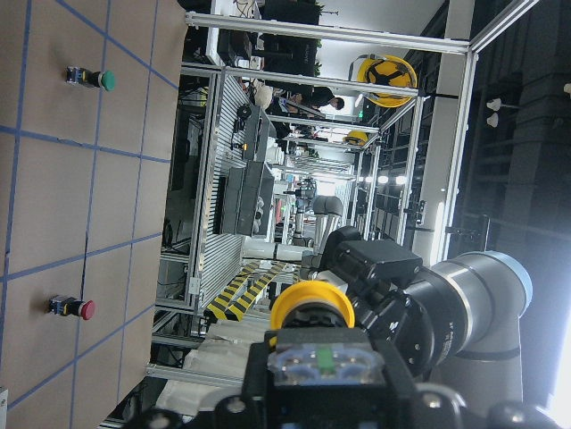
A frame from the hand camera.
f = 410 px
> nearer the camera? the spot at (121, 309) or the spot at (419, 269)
The spot at (419, 269)
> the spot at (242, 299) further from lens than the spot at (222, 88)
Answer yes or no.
Yes
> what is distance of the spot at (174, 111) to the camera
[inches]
About 53.0 in
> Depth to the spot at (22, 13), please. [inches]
About 25.1 in
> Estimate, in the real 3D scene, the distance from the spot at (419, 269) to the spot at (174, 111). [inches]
About 47.7 in
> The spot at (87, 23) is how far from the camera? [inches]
About 32.1 in
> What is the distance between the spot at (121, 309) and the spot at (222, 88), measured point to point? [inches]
About 46.9 in
